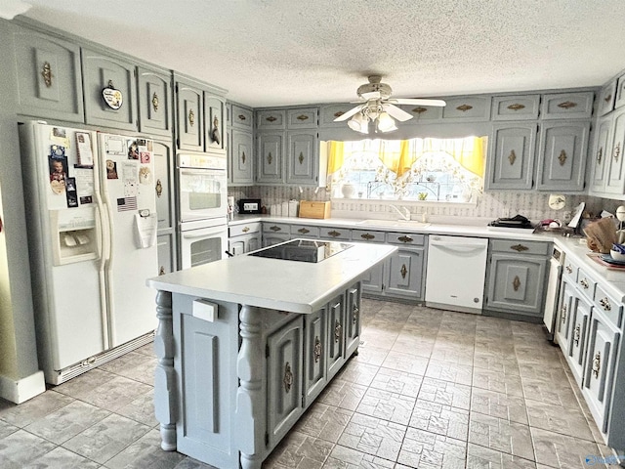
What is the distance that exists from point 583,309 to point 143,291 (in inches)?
122

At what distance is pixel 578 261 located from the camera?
2621mm

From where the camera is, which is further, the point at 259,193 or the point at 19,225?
the point at 259,193

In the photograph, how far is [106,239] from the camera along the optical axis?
2602 millimetres

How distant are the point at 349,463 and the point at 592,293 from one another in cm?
175

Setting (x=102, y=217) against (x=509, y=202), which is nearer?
(x=102, y=217)

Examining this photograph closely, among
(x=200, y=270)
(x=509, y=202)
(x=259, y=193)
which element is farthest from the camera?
(x=259, y=193)

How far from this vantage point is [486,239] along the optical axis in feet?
12.4

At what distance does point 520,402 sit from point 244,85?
346 cm

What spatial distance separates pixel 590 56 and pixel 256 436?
10.6 feet

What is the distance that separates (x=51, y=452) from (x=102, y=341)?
88 centimetres

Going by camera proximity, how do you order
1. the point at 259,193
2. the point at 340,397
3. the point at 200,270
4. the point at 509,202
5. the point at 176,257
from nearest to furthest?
1. the point at 200,270
2. the point at 340,397
3. the point at 176,257
4. the point at 509,202
5. the point at 259,193

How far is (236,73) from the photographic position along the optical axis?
3316 millimetres

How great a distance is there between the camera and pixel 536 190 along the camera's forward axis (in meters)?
3.86

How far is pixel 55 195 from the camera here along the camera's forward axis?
228cm

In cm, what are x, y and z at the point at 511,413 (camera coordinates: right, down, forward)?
(118, 106, 226)

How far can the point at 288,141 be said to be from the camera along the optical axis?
4.89 meters

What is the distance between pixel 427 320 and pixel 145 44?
10.9 feet

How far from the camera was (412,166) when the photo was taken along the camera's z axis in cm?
457

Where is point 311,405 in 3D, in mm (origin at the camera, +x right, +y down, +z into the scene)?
(-9, 1033, 2314)

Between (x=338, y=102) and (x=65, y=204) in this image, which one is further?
(x=338, y=102)

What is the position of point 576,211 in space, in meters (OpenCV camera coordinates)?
(2.69, -0.23, 3.88)

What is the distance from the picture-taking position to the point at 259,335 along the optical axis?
162 centimetres
